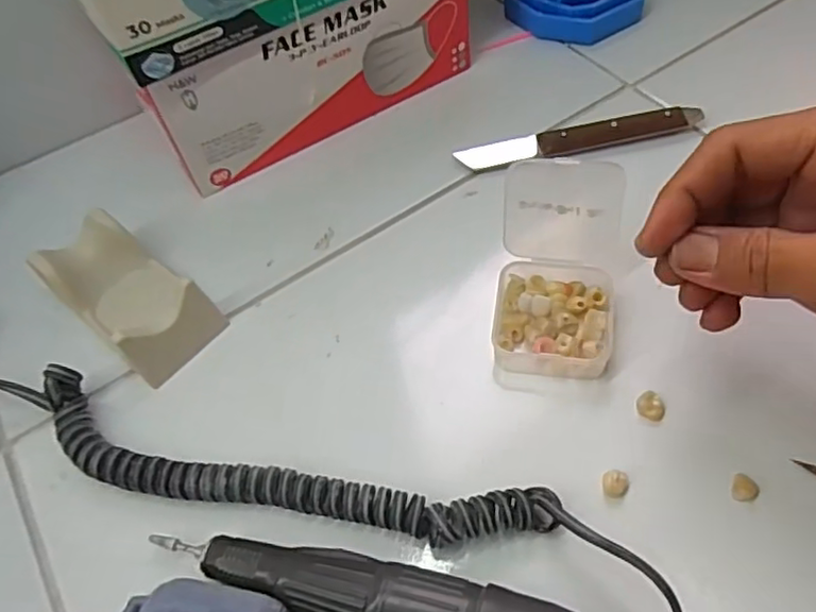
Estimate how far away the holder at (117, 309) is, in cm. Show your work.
Opposite edges: (37, 251), (170, 378)
Physical size ≈ 9.3 cm
Size in pixels = √((170 − 37)² + (378 − 251)²) = 184 px
Focal length ≈ 670 px
Depth = focal length × physical size ÷ size in pixels = 670 × 9.3 ÷ 184 = 33.9 cm
